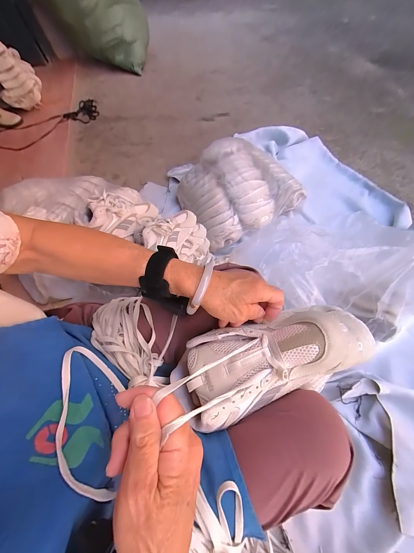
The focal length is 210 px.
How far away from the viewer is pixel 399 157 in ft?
3.70

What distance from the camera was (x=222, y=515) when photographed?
0.729 ft

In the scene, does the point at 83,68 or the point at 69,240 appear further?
the point at 83,68

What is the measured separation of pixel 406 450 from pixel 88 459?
2.404 ft

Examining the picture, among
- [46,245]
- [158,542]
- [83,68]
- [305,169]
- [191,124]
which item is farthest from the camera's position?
[83,68]

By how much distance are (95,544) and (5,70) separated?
2117 millimetres

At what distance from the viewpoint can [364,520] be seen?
51.0 cm

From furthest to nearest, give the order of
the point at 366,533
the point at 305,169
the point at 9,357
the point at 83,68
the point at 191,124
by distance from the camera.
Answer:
the point at 83,68, the point at 191,124, the point at 305,169, the point at 366,533, the point at 9,357

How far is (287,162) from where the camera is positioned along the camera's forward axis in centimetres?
109.5

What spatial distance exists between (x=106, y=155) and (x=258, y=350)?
129.8cm

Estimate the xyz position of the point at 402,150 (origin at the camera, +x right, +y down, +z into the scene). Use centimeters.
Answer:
(103.7, -66.8, 114.2)

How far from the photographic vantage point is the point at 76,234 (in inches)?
9.52

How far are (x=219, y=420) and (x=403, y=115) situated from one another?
179.3 cm

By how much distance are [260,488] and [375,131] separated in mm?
1608

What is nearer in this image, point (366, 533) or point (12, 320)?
point (12, 320)

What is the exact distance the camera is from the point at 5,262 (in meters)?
0.22

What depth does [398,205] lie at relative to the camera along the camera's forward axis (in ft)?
3.12

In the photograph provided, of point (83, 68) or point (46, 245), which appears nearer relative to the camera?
point (46, 245)

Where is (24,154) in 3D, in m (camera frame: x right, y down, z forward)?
(-1.106, -0.735, 1.300)

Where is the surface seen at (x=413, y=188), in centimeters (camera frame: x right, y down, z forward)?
(97.0, -41.2, 101.0)

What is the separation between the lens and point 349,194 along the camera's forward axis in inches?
37.17

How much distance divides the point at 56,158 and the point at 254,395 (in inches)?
64.46

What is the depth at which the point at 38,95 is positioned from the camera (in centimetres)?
138.0
